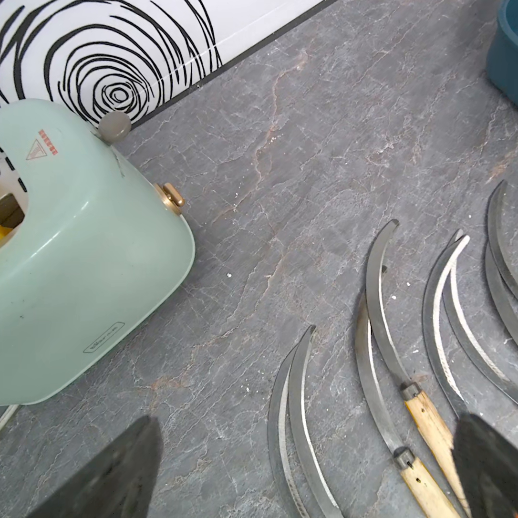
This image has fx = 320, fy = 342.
left shift needed to align gripper with the mint-green toaster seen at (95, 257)? True or false? Answer: True
